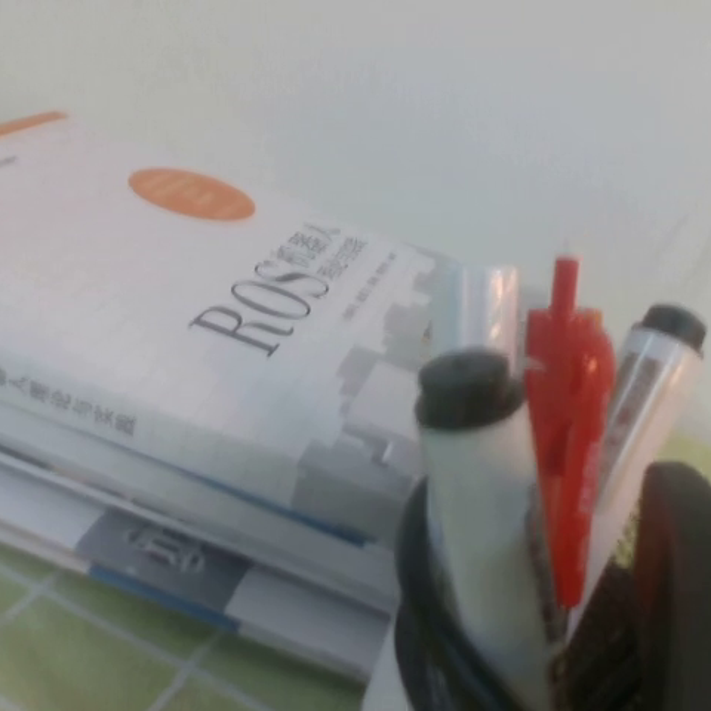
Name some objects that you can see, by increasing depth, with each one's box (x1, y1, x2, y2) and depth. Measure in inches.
1. white marker: [416, 350, 555, 711], 4.7 in
2. red pen: [526, 258, 615, 607], 5.8 in
3. white marker: [570, 305, 707, 634], 7.1 in

